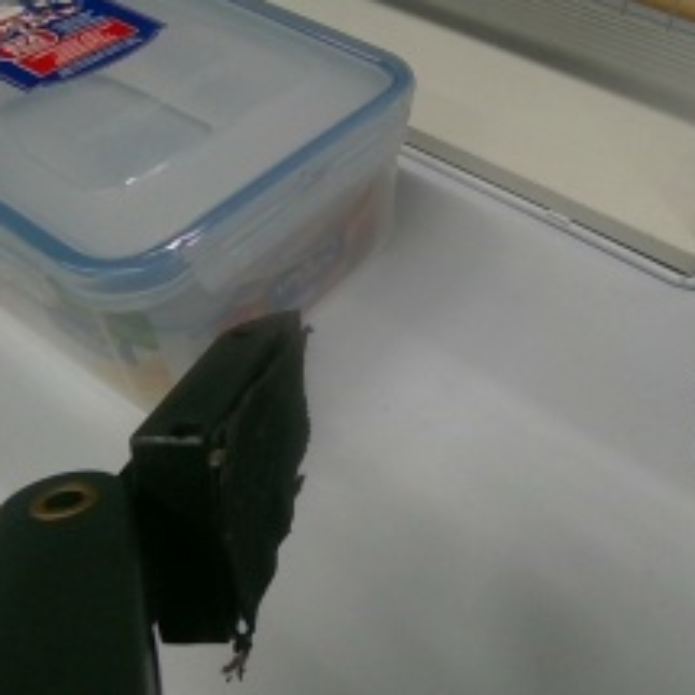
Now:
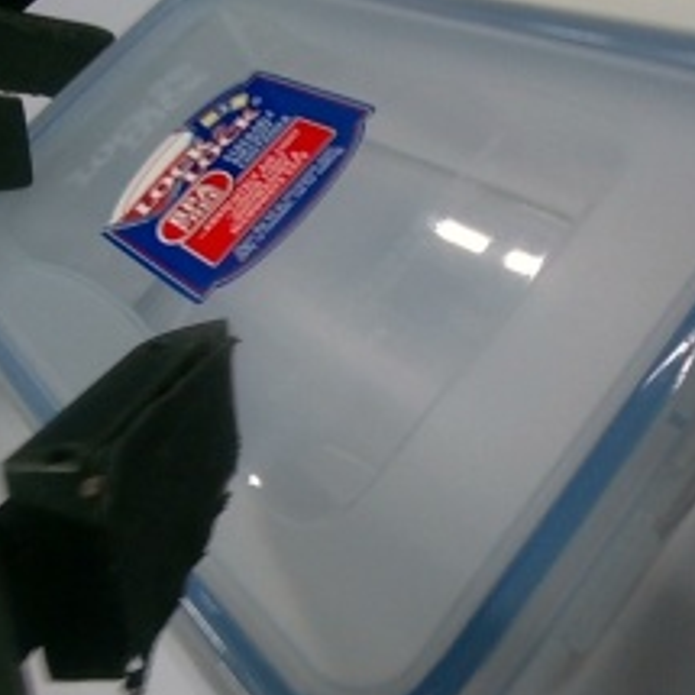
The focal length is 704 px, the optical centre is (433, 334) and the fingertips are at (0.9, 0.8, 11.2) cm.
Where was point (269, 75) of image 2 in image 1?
out of view
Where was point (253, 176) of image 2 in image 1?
[74, 38]
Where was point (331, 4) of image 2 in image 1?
out of view
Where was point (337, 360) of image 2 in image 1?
[125, 131]
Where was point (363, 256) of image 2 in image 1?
[148, 90]
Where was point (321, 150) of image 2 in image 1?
[127, 36]
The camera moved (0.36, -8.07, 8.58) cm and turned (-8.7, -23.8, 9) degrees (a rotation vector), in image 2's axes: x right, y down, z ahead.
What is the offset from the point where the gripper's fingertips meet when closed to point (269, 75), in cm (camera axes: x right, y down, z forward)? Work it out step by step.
In image 1: out of view, so can't triangulate
Depth ≈ 15.8 cm
Right of the camera = (x − centre x) × depth / focal length = (269 − 433) × 15.8 / 704 = -3.7 cm
Down from the camera = (y − centre y) × depth / focal length = (75 − 334) × 15.8 / 704 = -5.8 cm
From the fingertips = (right, down, depth) − fingertips = (-3.7, -5.8, 15.8) − (0.9, 0.8, 11.2) = (-4.6, -6.6, 4.6) cm
Between the fingers? no
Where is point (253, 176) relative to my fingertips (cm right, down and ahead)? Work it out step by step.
In image 1: (74, 38)
Lens distortion: small
Corrected for the turn = (74, 38) rotated by (8.7, 23.8, -9) degrees = (335, -14)
Disparity in y = -14 − 176 = -190 px
Pixels from centre = -14 − 334 = -348 px
Depth = (focal length × move down − pixels from centre × move ahead) / disparity = (704 × (-8.07) − (-348) × 8.58) / (-190) = (-5681.28 − (-2985.84)) / (-190) = -2695.44 / (-190) = 14.2 cm
Right of the camera = (x − centre x) × depth / focal length = (253 − 433) × 14.2 / 704 = -3.6 cm
Down from the camera = (y − centre y) × depth / focal length = (176 − 334) × 14.2 / 704 = -3.2 cm
From the fingertips = (right, down, depth) − fingertips = (-3.6, -3.2, 14.2) − (0.9, 0.8, 11.2) = (-4.5, -4.0, 3.0) cm
Between the fingers? no
